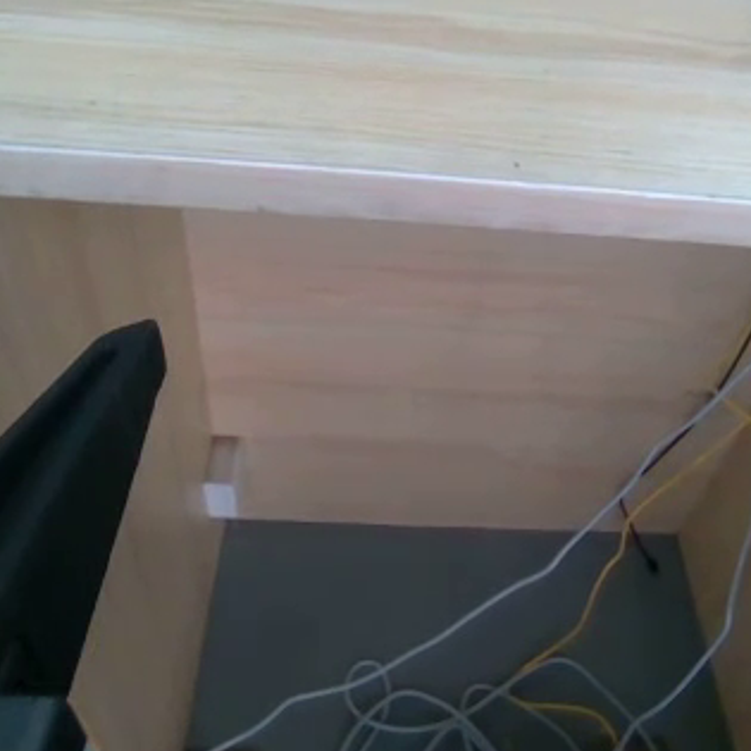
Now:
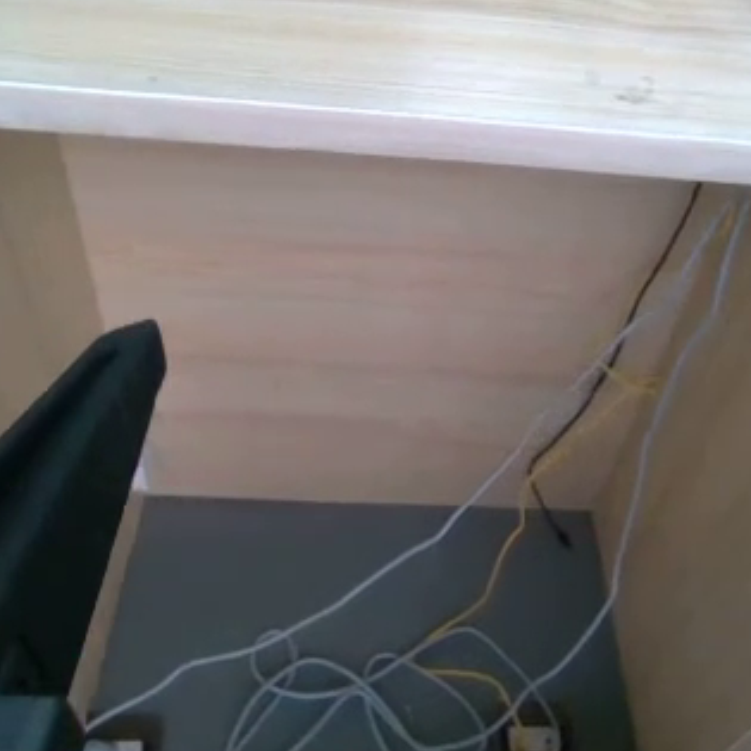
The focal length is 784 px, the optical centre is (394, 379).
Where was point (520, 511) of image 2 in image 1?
[621, 537]
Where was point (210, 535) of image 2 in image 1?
[298, 562]
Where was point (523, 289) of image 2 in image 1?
[641, 317]
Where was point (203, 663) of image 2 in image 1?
[299, 697]
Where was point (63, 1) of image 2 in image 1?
[356, 60]
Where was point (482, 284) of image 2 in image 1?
[600, 313]
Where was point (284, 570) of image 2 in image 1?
[375, 599]
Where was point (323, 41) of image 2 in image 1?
[645, 108]
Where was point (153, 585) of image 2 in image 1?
[243, 614]
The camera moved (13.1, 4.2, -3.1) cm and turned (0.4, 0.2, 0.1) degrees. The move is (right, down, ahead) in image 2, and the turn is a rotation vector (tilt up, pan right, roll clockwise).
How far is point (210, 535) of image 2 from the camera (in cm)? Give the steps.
In image 1: (298, 562)
Lens distortion: small
With the camera's turn undone = (298, 562) rotated by (-0.4, -0.2, -0.1) degrees = (295, 568)
Shift in x = 295 - 210 = 85 px
Pixels from centre = 295 - 394 = -99 px
Depth = (focal length · move right - pixels from centre · move ahead) / shift = (784 · 13.1 - (-99) · (-3.1)) / 85 = (10270.4 - 306.9) / 85 = 9963.5 / 85 = 117.2 cm
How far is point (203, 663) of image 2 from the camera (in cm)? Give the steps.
In image 1: (299, 697)
Lens distortion: small
With the camera's turn undone = (299, 697) rotated by (-0.4, -0.2, -0.1) degrees = (297, 704)
Shift in x = 297 - 203 = 94 px
Pixels from centre = 297 - 394 = -97 px
Depth = (focal length · move right - pixels from centre · move ahead) / shift = (784 · 13.1 - (-97) · (-3.1)) / 94 = (10270.4 - 300.7) / 94 = 9969.7 / 94 = 106.1 cm
